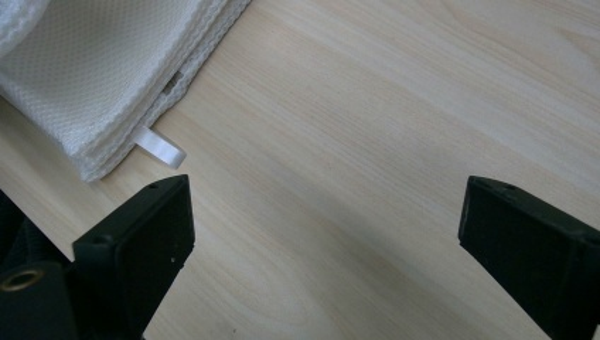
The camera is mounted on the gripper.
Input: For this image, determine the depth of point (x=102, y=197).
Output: About 7.3 inches.
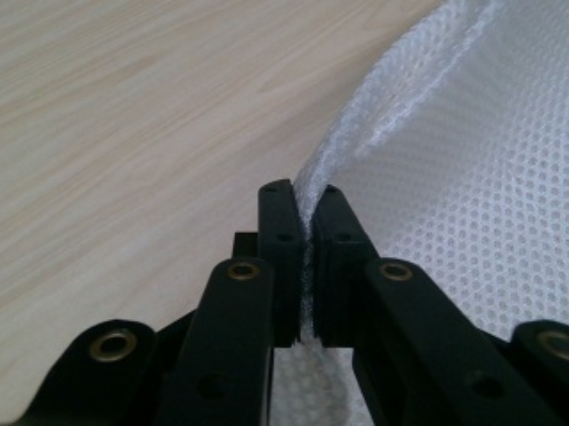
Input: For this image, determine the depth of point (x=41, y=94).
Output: About 8.5 inches.
